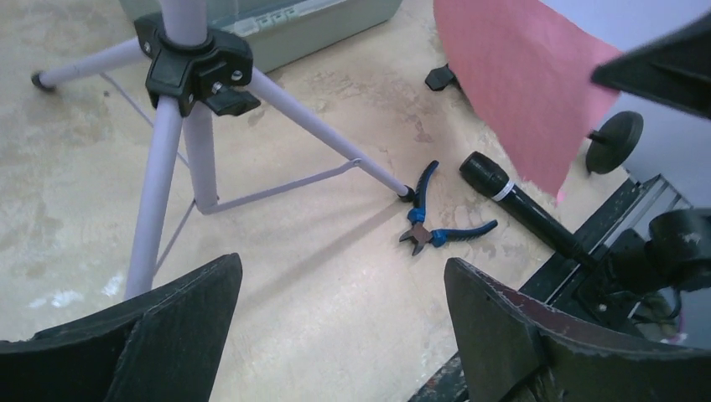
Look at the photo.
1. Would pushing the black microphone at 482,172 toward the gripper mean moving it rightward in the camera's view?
no
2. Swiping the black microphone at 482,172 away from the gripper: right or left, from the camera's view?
right
